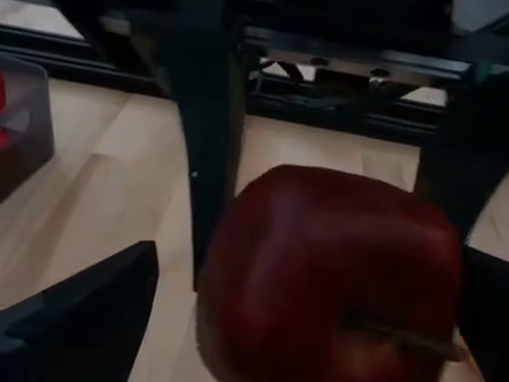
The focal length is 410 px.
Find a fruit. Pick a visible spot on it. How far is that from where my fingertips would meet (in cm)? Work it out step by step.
Where the fingertips would meet: at (307, 264), depth: about 11.0 cm
Fruit: at (330, 284), depth: about 8.4 cm
Forward = object depth - fingertip depth = 8.4 - 11.0 = -2.6 cm
Right of the fingertips: about 0.2 cm
Down from the fingertips: about 0.0 cm
Straight-line distance = sqrt(forward^2 + right^2 + down^2) = sqrt((-2.6)^2 + 0.2^2 + 0.0^2) = 2.6 cm
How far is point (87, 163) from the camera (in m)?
0.399
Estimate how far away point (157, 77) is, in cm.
13.7
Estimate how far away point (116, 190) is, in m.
0.379
